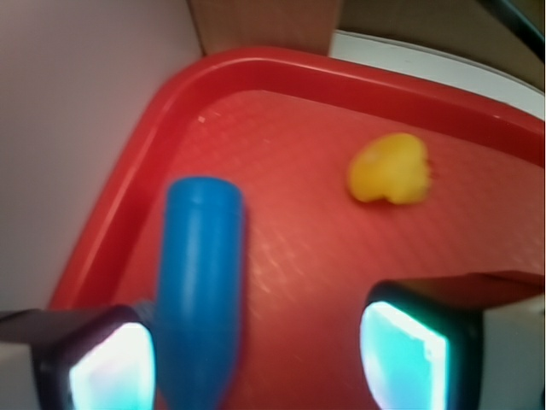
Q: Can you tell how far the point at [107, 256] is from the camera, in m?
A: 0.130 m
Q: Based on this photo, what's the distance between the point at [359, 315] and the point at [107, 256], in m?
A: 0.119 m
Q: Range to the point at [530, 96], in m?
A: 0.158 m
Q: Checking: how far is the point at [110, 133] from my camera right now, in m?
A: 0.132 m
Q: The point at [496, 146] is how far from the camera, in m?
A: 0.138 m
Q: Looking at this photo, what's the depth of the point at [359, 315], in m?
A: 0.122 m
